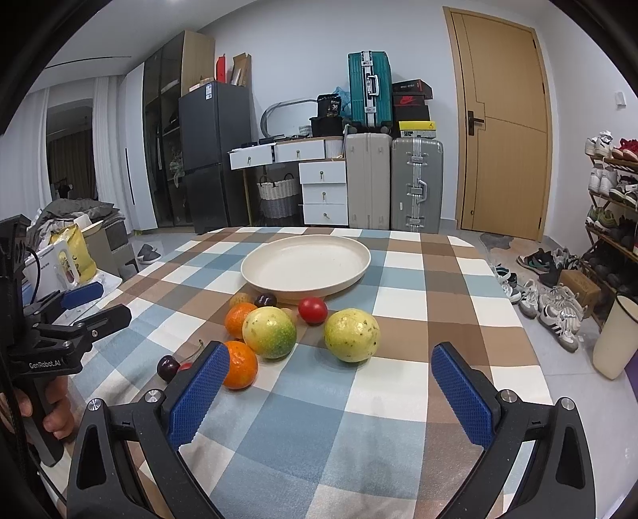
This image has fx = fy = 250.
I'd like the distance from the camera to pixel 302,165. Measure in centimetres.
Answer:
approx. 173.3 centimetres
Is the camera more than 70 centimetres away from pixel 453,135? (yes/no)
Answer:
yes
Under 12 centimetres from the camera, pixel 317,313? (yes/no)
Answer:
no
Which is farther from the spot the photo was taken from, pixel 345,186 or pixel 387,335?
Answer:
pixel 345,186
